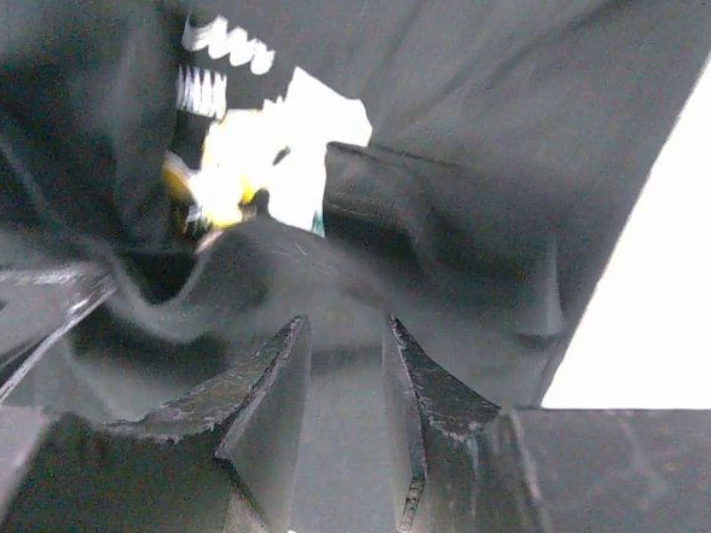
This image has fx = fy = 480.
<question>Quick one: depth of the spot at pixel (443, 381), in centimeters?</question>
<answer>That's 9.1 centimeters.</answer>
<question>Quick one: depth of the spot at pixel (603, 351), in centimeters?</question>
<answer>That's 16.0 centimeters.</answer>
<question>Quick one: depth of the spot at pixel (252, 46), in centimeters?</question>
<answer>That's 15.6 centimeters.</answer>
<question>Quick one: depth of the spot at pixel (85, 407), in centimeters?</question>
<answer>That's 26.9 centimeters.</answer>
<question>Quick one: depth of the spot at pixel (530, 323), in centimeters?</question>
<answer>That's 15.7 centimeters.</answer>
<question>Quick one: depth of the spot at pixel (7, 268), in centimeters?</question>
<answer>That's 14.1 centimeters.</answer>
